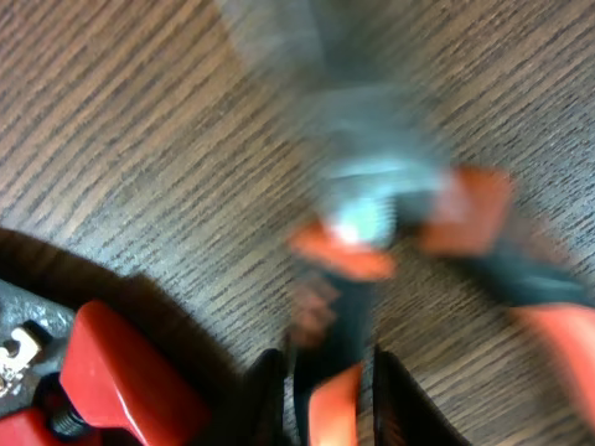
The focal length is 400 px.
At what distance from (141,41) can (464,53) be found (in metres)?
0.069

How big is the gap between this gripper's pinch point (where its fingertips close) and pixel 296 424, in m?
0.018

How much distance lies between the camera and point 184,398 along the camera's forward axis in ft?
0.315

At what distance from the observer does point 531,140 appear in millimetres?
82

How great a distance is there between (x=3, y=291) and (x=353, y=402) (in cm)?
8.4

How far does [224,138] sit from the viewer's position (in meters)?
0.091

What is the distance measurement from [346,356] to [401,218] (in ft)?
0.114

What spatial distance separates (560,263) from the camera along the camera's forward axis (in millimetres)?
86

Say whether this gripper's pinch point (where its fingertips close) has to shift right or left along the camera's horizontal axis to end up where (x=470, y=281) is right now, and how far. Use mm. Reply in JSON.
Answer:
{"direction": "right", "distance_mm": 33}

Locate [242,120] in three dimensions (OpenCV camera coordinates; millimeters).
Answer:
(-12, -23, 90)

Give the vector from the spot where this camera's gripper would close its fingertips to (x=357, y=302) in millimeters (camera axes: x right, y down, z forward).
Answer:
(7, -16, -2)

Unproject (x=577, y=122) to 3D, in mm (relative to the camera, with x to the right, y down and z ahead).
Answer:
(59, -21, 80)

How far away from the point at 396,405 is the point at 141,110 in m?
0.080

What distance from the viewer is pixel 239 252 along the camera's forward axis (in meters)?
0.096

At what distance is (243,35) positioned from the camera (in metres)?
0.086

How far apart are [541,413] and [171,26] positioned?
124 millimetres

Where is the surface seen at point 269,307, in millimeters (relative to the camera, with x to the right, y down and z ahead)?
(-6, 20, 98)

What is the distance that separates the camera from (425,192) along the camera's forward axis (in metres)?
0.086

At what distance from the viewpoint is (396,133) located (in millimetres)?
85

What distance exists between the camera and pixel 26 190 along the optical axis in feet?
0.330

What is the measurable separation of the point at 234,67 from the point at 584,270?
90 mm
